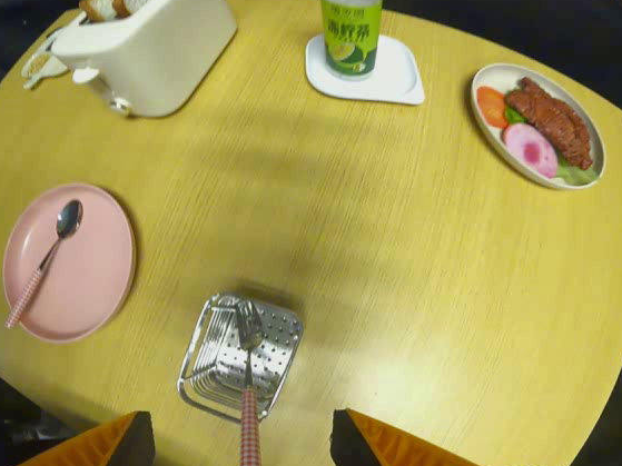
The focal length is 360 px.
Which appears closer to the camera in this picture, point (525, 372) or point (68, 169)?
point (525, 372)

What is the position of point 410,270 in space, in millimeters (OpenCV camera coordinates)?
(96, 39, 340)

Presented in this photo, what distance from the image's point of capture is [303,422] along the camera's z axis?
30.2 centimetres

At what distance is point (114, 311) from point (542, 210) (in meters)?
0.48

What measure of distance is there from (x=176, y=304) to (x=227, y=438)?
0.17 meters

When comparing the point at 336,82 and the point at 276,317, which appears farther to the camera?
the point at 336,82

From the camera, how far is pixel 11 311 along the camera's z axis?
317 mm

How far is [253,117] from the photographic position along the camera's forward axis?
0.41 m

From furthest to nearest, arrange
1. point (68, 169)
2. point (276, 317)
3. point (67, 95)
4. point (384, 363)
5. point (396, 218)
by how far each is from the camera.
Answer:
1. point (67, 95)
2. point (68, 169)
3. point (396, 218)
4. point (384, 363)
5. point (276, 317)

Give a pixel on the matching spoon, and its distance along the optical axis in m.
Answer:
[47, 259], 0.352 m

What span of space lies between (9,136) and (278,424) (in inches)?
24.95

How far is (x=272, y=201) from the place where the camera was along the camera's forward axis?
0.37 meters

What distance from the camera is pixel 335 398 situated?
30.7 cm

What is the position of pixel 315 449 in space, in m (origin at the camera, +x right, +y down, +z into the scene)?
(0.014, 0.236, 0.294)

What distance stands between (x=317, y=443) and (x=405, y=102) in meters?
0.42

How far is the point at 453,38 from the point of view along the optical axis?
0.44 metres

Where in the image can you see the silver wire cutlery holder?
[239, 355]

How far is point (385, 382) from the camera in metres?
0.31

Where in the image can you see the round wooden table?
(414,290)

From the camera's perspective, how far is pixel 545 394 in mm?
291
